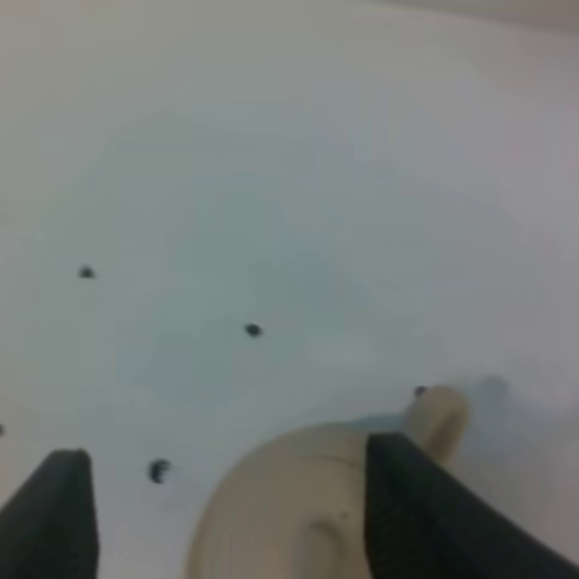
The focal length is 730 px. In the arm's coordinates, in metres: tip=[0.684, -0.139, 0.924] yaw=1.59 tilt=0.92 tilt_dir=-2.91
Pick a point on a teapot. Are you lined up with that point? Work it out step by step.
Teapot: pixel (290, 518)
Where the gripper would land if lowered straight down: (289, 565)
Gap right in the picture ≈ 0.000 m
Gap up in the picture ≈ 0.013 m
Picture right, in the arm's axes = (cos(yaw), sin(yaw)) = (cos(1.59), sin(1.59)) = (-0.019, 1.000)
Picture up, in the arm's axes = (-sin(yaw), cos(yaw)) = (-1.000, -0.019)
Move = gap right × picture right + gap up × picture up = 0.000 × (-0.019, 1.000) + 0.013 × (-1.000, -0.019) = (-0.013, 0.000) m
New position = tip + move = (0.684, -0.139) + (-0.013, 0.000) = (0.671, -0.139) m
Length of the move = √((-0.013)² + 0.000²) = 0.013 m
Lined up (within 0.02 m)? 0.013 < 0.02, so yes
